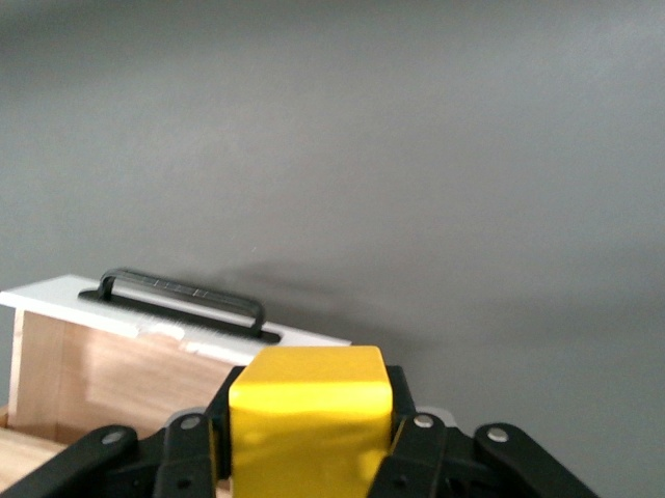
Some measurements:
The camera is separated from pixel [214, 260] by 52.5 cm.
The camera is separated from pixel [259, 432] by 11.8 cm.
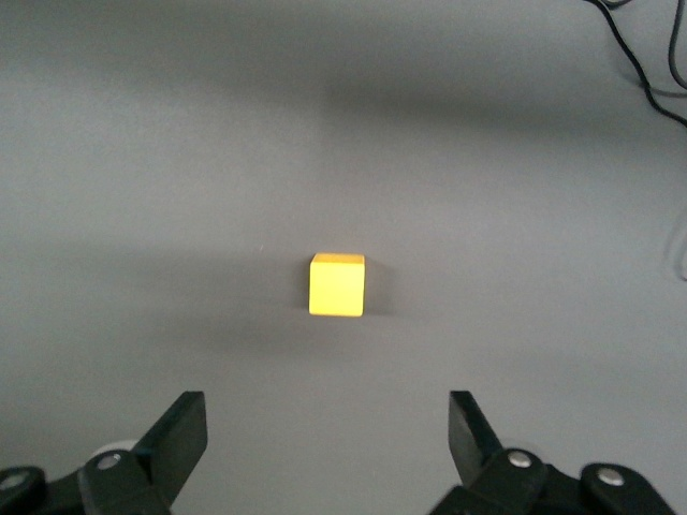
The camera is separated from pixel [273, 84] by 40.5 cm.
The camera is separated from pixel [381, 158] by 41.4 cm.
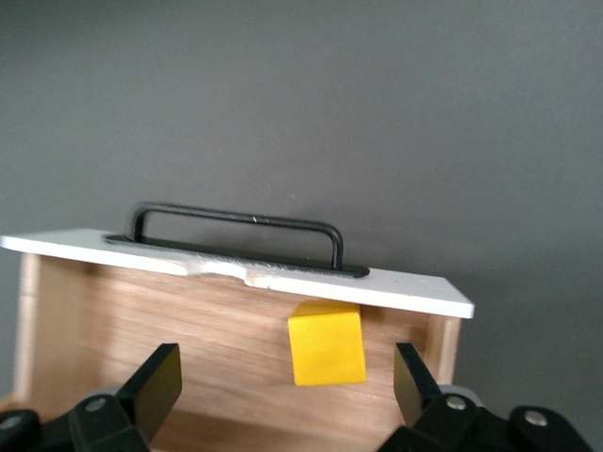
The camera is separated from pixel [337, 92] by 39.3 cm.
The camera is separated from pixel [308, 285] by 22.8 cm.
